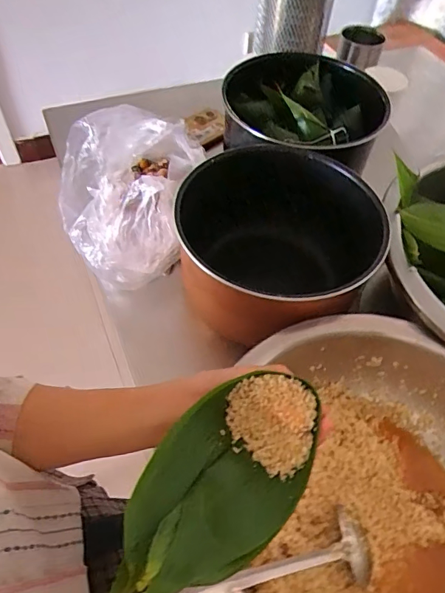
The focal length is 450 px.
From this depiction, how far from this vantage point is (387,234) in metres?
0.477

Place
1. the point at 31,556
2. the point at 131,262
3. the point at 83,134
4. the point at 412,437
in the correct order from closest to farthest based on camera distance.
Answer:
the point at 31,556 < the point at 412,437 < the point at 131,262 < the point at 83,134

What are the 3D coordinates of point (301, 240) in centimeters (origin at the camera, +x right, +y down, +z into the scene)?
(11.0, -7.8, 62.9)

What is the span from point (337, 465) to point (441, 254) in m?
0.277

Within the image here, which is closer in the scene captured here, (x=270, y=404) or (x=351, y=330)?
(x=270, y=404)

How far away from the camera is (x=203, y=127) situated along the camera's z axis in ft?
2.657

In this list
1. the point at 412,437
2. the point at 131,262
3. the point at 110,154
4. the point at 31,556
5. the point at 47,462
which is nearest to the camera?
the point at 31,556

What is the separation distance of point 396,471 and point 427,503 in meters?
0.039

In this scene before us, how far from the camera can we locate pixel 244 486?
30.2 cm

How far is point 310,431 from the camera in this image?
12.69 inches

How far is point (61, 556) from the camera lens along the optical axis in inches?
13.59

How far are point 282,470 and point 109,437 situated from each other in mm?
131

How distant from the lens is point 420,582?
0.411m

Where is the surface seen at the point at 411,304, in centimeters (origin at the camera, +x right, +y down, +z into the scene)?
(19.5, 0.8, 46.5)

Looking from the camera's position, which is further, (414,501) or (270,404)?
(414,501)

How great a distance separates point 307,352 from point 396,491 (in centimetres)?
16.0

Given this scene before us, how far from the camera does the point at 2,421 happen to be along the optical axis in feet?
1.150

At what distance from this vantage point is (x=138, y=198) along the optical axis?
0.508 metres

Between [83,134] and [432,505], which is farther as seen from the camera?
[83,134]

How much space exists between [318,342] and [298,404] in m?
0.145

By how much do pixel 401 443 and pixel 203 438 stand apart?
0.925 feet

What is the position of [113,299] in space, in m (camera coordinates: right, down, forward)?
(-0.148, 0.005, 0.612)

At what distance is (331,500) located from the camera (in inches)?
16.85
